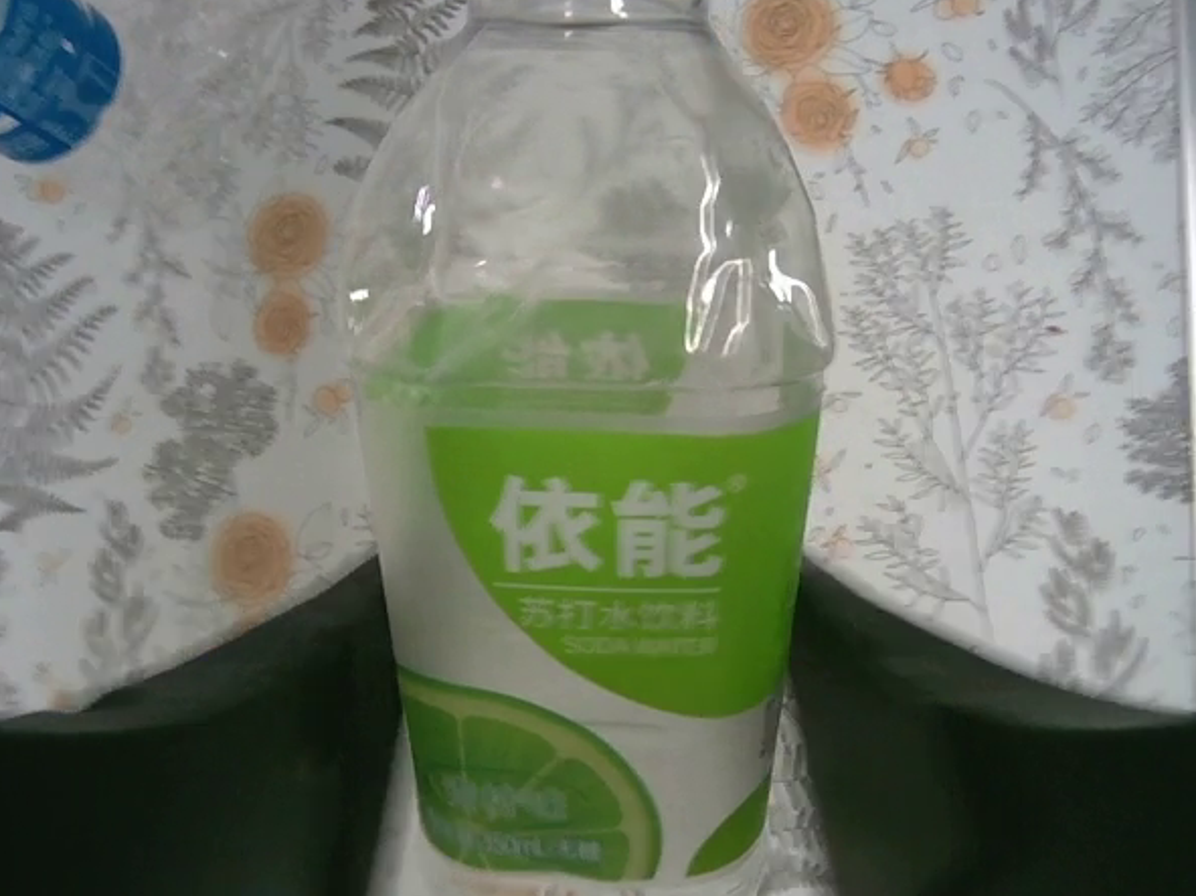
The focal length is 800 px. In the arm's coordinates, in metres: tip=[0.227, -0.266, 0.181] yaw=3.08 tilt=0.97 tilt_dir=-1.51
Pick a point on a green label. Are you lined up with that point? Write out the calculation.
Green label: pixel (640, 553)
Spot straight below the gripper: (595, 552)
Error right in the picture ≈ 0.016 m
Error up in the picture ≈ 0.002 m
Picture right, in the arm's axes = (cos(yaw), sin(yaw)) = (cos(3.08), sin(3.08)) = (-0.998, 0.062)
Picture up, in the arm's axes = (-sin(yaw), cos(yaw)) = (-0.062, -0.998)
Move = error right × picture right + error up × picture up = 0.016 × (-0.998, 0.062) + 0.002 × (-0.062, -0.998) = (-0.016, -0.001) m
Target = tip + move = (0.227, -0.266) + (-0.016, -0.001) = (0.211, -0.267) m
Distance to move = √((-0.016)² + (-0.001)²) = 0.016 m
Lined up (within 0.02 m)? 0.016 < 0.02, so yes
